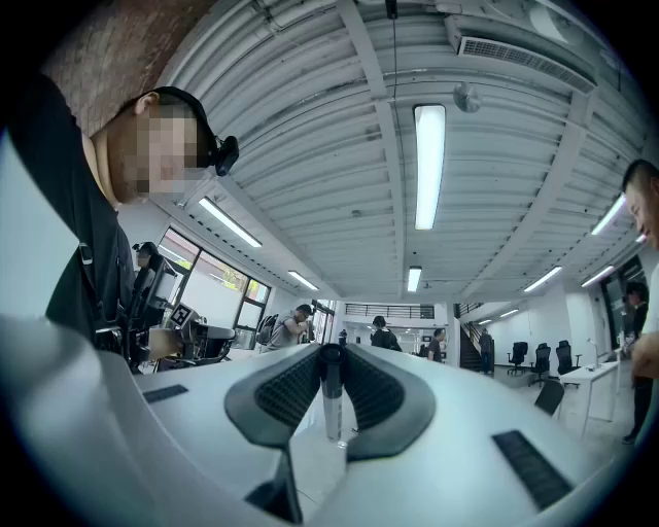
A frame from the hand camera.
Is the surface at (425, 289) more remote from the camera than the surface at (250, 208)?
Yes

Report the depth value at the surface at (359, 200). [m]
Approximately 1.81 m

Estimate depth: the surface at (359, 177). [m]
Approximately 1.53 m

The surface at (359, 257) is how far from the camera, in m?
Approximately 3.06 m

